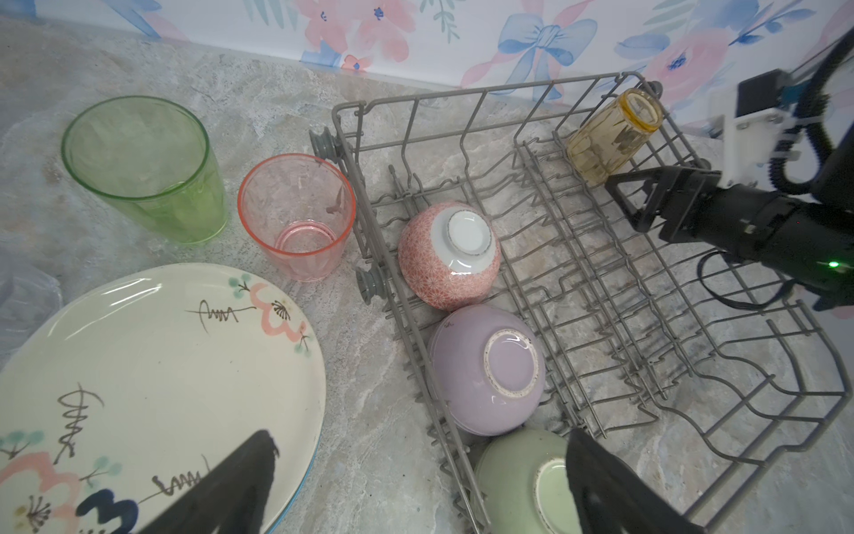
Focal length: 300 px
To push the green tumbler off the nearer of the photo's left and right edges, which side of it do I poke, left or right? Right.
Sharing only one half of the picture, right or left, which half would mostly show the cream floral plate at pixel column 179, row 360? Left.
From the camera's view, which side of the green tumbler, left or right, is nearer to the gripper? Right.
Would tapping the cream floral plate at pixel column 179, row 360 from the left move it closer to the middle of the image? Yes.
